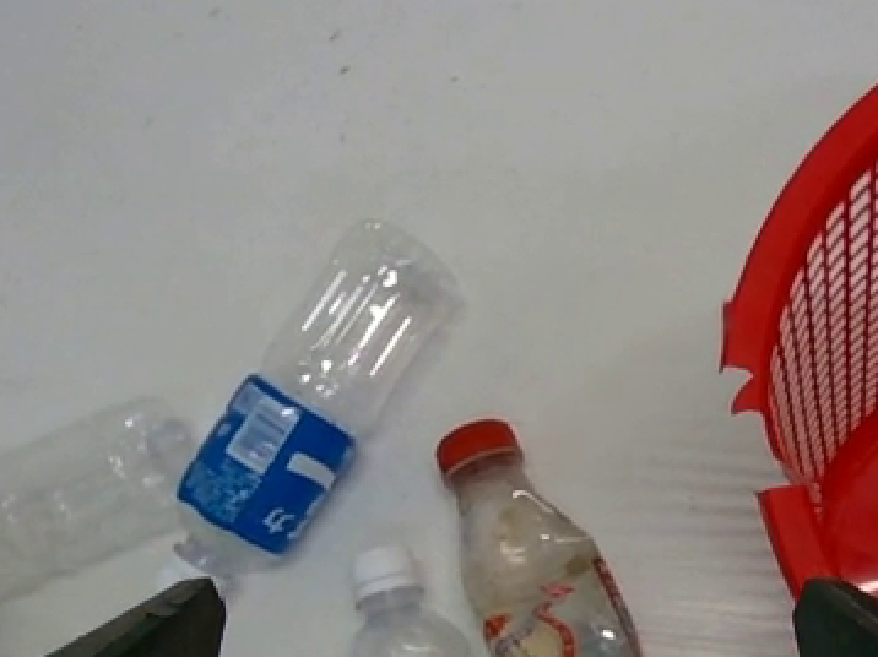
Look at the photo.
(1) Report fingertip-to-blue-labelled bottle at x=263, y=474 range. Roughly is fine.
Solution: The blue-labelled bottle at x=263, y=474 is 314 millimetres away.
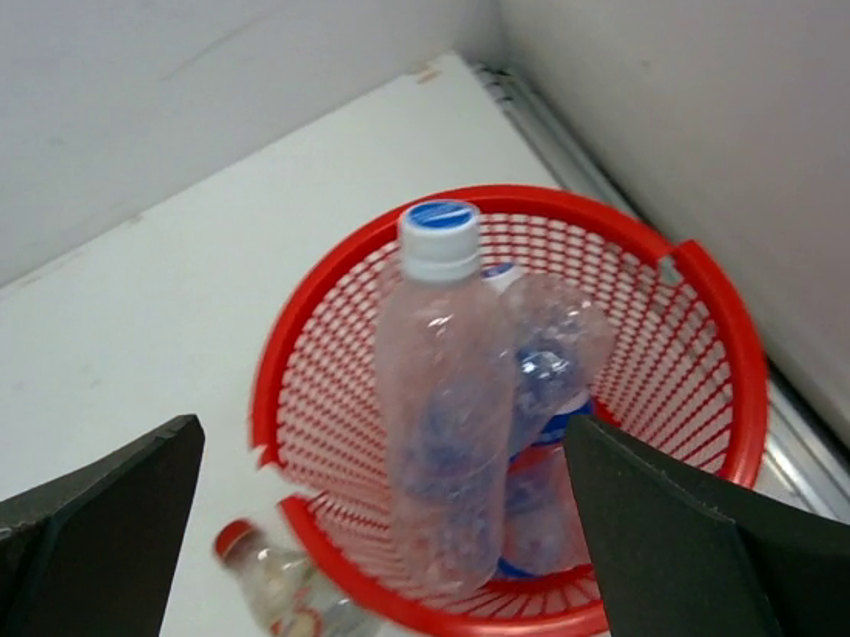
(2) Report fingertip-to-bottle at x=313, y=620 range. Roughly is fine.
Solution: The bottle at x=313, y=620 is 347 millimetres away.
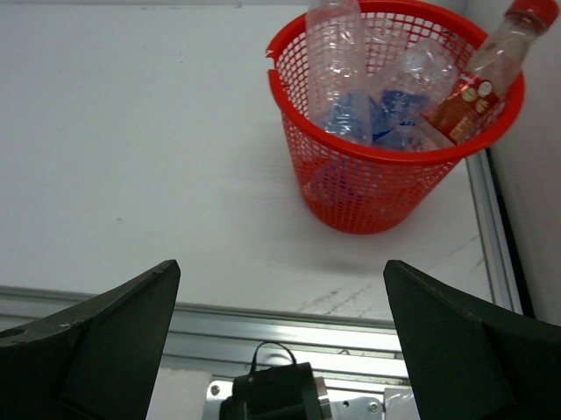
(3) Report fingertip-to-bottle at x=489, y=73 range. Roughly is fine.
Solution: The bottle at x=489, y=73 is 280 millimetres away.
